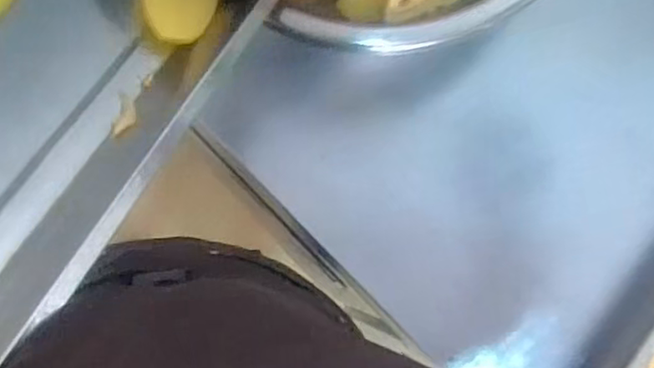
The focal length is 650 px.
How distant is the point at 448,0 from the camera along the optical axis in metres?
0.553

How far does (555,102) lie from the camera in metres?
0.697

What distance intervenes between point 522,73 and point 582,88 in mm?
56

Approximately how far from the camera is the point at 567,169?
0.692 metres

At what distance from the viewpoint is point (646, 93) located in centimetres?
67.9

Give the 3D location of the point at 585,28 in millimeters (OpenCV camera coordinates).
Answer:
(233, -144, 688)

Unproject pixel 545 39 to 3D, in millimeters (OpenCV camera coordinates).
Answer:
(200, -136, 692)

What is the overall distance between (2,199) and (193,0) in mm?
210

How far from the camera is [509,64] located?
696mm

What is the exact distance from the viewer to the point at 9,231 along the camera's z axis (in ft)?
1.121

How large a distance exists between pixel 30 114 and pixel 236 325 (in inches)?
7.03

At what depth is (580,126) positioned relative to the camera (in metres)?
0.694

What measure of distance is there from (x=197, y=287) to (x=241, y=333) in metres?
0.053

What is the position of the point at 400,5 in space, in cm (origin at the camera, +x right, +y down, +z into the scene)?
(5.1, -13.5, 53.3)

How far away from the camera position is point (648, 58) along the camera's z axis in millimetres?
678

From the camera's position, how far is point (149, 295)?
0.325 m
